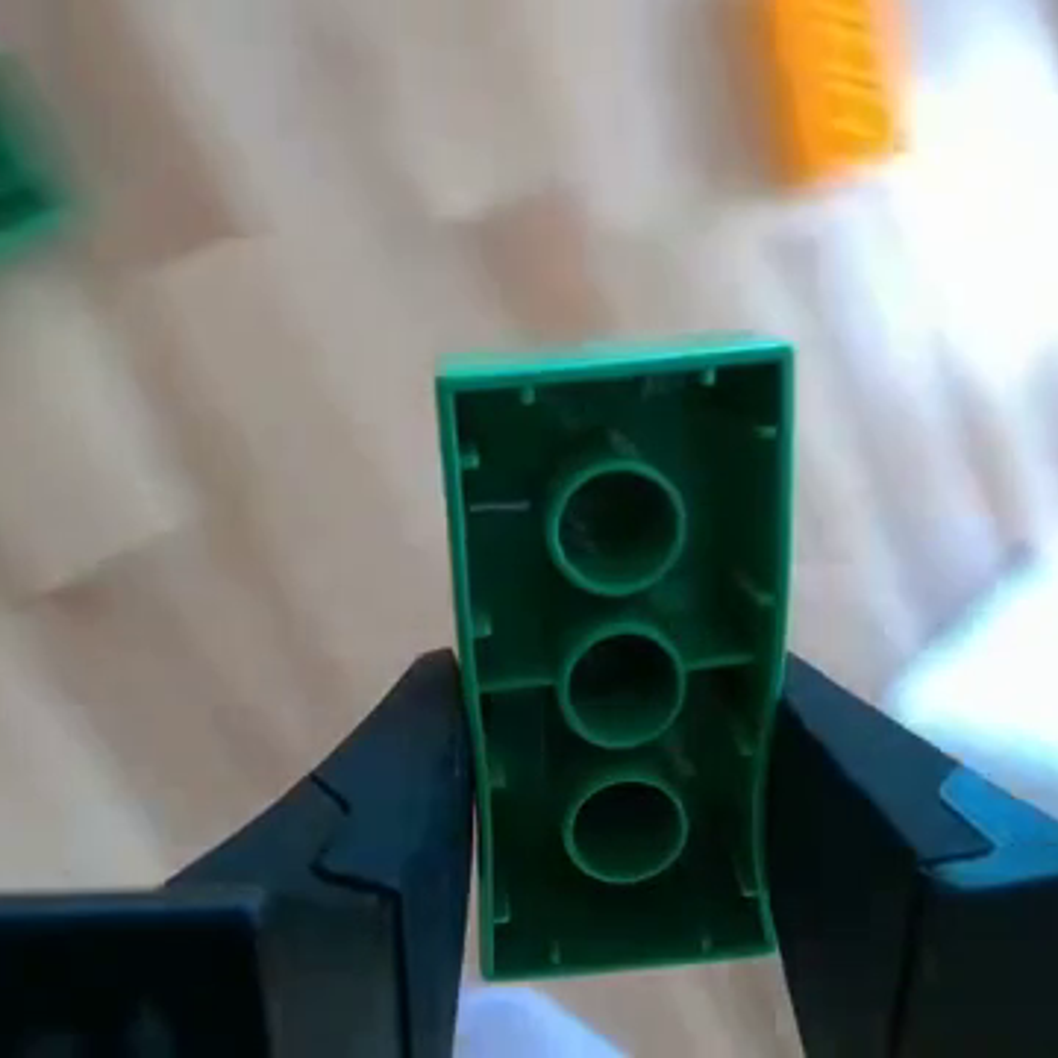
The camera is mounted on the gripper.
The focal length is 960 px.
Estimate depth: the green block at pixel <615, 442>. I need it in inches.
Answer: 3.5 in
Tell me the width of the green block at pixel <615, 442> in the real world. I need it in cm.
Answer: 3.0 cm
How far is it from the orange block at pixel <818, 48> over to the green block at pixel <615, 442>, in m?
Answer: 0.228 m
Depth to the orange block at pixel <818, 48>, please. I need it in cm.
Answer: 26.3 cm
